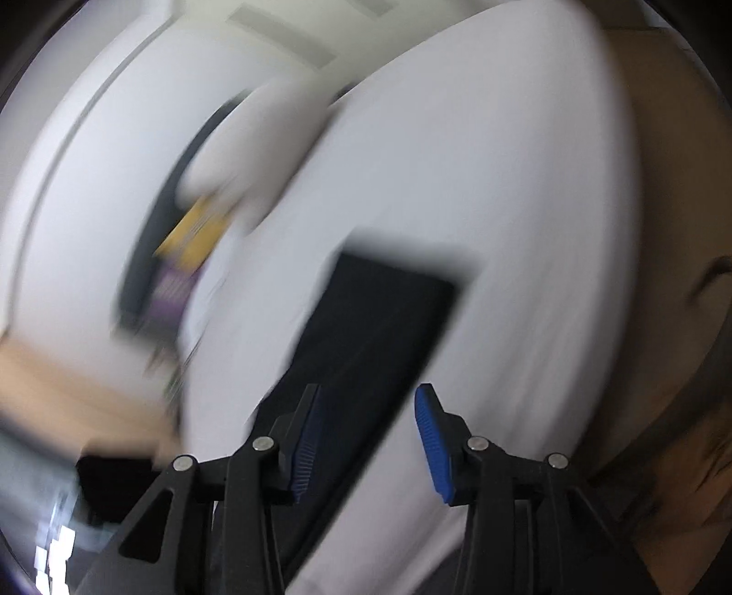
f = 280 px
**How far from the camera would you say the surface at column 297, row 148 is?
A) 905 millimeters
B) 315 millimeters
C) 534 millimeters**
A

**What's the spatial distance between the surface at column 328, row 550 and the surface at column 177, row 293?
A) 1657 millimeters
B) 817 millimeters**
A

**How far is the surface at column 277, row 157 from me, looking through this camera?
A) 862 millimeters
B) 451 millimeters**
A

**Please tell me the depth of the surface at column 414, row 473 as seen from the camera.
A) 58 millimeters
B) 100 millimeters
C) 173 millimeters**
C

